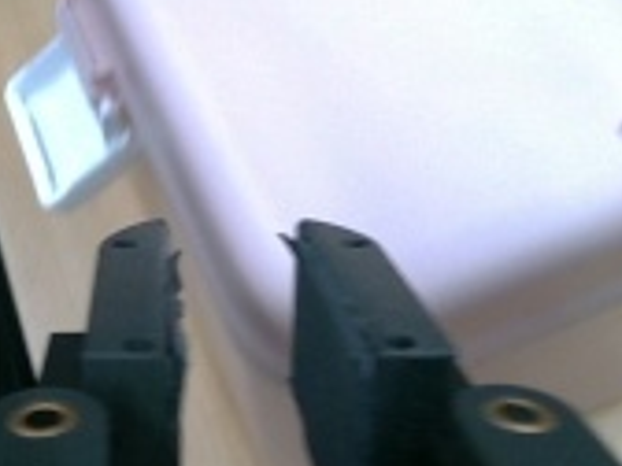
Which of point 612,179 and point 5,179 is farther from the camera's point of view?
point 5,179

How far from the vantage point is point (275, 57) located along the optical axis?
0.522 feet

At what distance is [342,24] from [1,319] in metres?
0.193

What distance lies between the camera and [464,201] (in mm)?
145

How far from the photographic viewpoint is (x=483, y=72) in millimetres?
159

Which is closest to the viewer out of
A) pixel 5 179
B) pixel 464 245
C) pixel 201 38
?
pixel 464 245

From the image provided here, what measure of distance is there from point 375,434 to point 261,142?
85 millimetres

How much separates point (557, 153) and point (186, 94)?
0.221ft

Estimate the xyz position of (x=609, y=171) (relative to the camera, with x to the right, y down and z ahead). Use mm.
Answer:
(50, -11, 150)

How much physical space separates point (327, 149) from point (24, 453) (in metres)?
0.096

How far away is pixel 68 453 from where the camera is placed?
63 millimetres

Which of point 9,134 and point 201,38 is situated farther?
point 9,134

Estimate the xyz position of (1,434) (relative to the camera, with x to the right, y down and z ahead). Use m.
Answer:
(-0.026, 0.017, 0.065)

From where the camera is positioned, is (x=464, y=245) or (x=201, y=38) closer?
(x=464, y=245)

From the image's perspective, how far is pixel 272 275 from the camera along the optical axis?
4.85 inches

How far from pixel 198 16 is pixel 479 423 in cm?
11.8

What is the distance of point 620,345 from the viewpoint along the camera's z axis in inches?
8.05

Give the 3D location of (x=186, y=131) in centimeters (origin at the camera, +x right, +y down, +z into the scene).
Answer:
(-2.4, -1.9, 15.1)

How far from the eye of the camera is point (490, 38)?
16.3 centimetres

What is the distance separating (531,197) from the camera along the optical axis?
146mm

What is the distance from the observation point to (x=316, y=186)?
14.6cm

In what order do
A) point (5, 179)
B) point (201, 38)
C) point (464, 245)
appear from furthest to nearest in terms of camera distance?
point (5, 179), point (201, 38), point (464, 245)

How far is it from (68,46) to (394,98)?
89 millimetres
